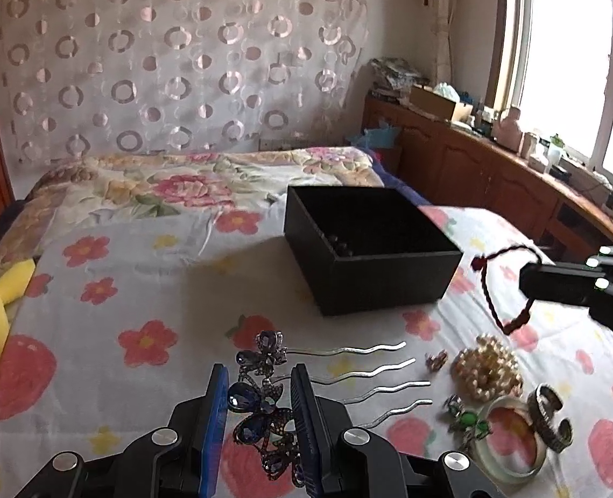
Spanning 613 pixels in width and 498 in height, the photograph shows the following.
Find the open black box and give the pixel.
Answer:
(368, 254)

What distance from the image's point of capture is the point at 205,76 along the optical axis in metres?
1.734

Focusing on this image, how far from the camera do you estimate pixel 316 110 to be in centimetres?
209.1

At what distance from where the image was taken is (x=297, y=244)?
0.308 metres

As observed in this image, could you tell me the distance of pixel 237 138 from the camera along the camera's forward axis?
2.038m

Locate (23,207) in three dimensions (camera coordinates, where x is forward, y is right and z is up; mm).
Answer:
(788, -907, 176)

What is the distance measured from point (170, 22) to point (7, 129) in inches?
45.90

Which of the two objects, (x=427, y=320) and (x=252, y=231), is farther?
(x=252, y=231)

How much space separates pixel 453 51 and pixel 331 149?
1332mm

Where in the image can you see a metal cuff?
(547, 414)

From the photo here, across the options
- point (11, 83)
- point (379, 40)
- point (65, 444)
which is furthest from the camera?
point (379, 40)

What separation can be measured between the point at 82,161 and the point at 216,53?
42.63 inches

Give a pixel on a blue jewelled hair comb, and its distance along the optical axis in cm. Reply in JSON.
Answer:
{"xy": [261, 410], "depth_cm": 10.9}

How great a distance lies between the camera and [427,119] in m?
1.743

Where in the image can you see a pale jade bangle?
[511,442]

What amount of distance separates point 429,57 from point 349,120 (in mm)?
784

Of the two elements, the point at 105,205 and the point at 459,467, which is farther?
the point at 105,205

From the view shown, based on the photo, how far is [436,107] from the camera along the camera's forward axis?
1.698 metres

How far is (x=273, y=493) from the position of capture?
14.1 centimetres

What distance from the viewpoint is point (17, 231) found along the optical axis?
665 millimetres

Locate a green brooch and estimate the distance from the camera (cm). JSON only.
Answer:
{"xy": [467, 418], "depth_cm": 19.0}

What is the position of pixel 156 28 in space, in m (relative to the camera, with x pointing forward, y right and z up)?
(1.444, -0.781, 1.299)
